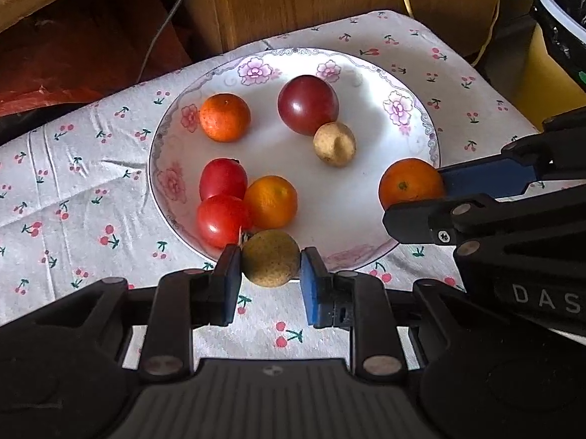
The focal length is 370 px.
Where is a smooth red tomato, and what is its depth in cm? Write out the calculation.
Location: (223, 175)
Endpoints: (200, 179), (247, 177)
Apparent span = sqrt((247 - 200)^2 + (179 - 177)^2) = 47 px
Real span: about 2.8 cm
Distance from the camera = focal length * real span / apparent span = 370 * 2.8 / 47 = 22.0 cm
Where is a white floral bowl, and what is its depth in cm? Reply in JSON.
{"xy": [340, 214], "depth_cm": 22.5}
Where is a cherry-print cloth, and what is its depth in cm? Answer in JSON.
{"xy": [56, 212], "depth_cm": 24.1}
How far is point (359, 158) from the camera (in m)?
0.25
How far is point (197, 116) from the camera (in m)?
0.27
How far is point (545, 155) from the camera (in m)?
0.12
